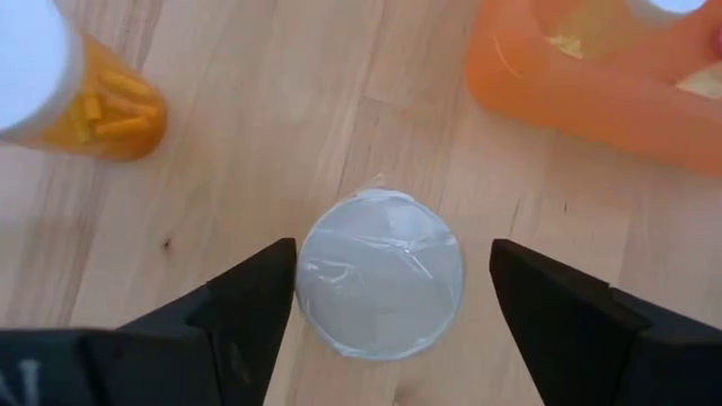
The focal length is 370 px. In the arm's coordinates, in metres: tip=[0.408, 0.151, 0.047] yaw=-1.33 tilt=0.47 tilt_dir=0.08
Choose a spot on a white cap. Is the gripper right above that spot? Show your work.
White cap: at (41, 49)
Where the gripper would land: (395, 266)
Error right in the image ~ -0.090 m
Error up in the image ~ 0.054 m
Image right, in the arm's axes = (cos(yaw), sin(yaw)) = (cos(-1.33), sin(-1.33)) = (0.238, -0.971)
Image up, in the arm's axes = (-sin(yaw), cos(yaw)) = (0.971, 0.238)
Move = error right * image right + error up * image up = -0.090 * (0.238, -0.971) + 0.054 * (0.971, 0.238) = (0.031, 0.100) m
Target = tip + move = (0.408, 0.151) + (0.031, 0.100) = (0.439, 0.251) m
Length of the move = sqrt(0.031**2 + 0.100**2) = 0.105 m
Lined up (within 0.02 m)? 0.105 >= 0.02, so no
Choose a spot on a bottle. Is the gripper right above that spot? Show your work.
Bottle: at (81, 107)
Where the gripper would land: (395, 266)
Error right in the image ~ -0.087 m
Error up in the image ~ 0.044 m
Image right, in the arm's axes = (cos(yaw), sin(yaw)) = (cos(-1.33), sin(-1.33)) = (0.238, -0.971)
Image up, in the arm's axes = (-sin(yaw), cos(yaw)) = (0.971, 0.238)
Move = error right * image right + error up * image up = -0.087 * (0.238, -0.971) + 0.044 * (0.971, 0.238) = (0.022, 0.095) m
Target = tip + move = (0.408, 0.151) + (0.022, 0.095) = (0.430, 0.246) m
Length of the move = sqrt(0.022**2 + 0.095**2) = 0.098 m
Lined up (within 0.02 m)? 0.098 >= 0.02, so no
